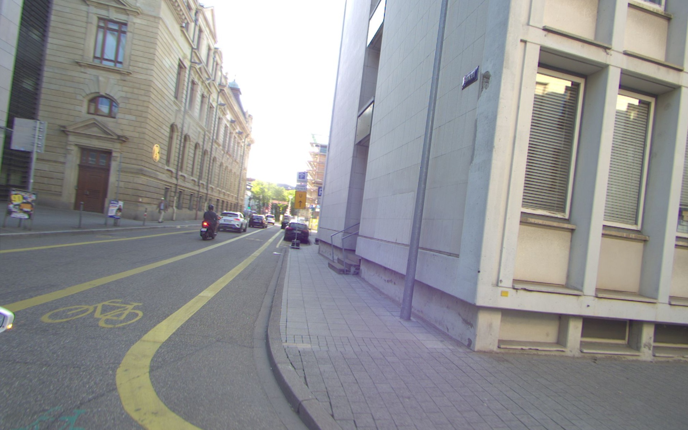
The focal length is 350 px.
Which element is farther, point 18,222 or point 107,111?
point 107,111

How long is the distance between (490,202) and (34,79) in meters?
28.1

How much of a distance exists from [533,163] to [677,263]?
2873 mm

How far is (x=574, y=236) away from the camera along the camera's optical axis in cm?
497

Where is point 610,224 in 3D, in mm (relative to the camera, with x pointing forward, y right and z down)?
(5171, 3880, 3)

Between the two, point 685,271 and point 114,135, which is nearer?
point 685,271

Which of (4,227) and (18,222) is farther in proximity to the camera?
(18,222)

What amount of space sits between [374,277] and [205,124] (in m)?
34.2

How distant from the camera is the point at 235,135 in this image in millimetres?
53987

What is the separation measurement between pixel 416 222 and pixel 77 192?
2535 cm

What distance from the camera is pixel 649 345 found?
5172 mm

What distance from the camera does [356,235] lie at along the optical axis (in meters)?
12.1

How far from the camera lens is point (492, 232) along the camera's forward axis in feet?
14.4

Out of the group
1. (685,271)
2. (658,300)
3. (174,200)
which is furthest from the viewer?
(174,200)

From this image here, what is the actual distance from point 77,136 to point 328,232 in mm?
18777

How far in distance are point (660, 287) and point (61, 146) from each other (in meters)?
28.8

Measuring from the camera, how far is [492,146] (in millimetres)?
4401

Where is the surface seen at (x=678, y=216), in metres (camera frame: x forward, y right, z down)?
(5.04, 4.74, -0.12)

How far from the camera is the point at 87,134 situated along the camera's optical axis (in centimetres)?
2228

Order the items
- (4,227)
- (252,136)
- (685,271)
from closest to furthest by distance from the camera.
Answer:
(685,271)
(4,227)
(252,136)

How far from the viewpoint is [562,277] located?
4.94 m

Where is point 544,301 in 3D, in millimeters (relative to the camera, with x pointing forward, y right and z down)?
(4581, 2578, 964)

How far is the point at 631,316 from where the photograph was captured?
4906 mm
